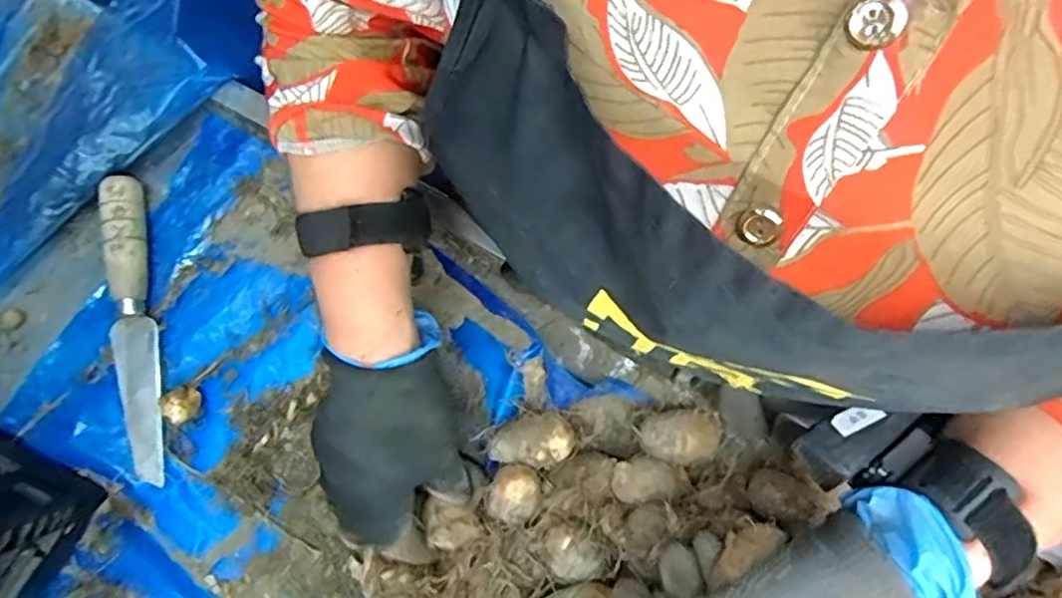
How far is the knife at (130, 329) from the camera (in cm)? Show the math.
Edge pixels: (116, 173), (150, 484)
True size across the view: about 20.8 cm
Size in pixels = sqrt((150 - 116)^2 + (484 - 173)^2) = 313 px
Focal length: about 660 px
Depth = focal length * true size / size in pixels = 660 * 20.8 / 313 = 43.9 cm
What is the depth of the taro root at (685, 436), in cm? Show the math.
Edge pixels: (638, 436), (722, 436)
True size across the view: about 5.3 cm
Size in pixels = 722 - 638 = 84 px
Depth = focal length * true size / size in pixels = 660 * 5.3 / 84 = 41.6 cm
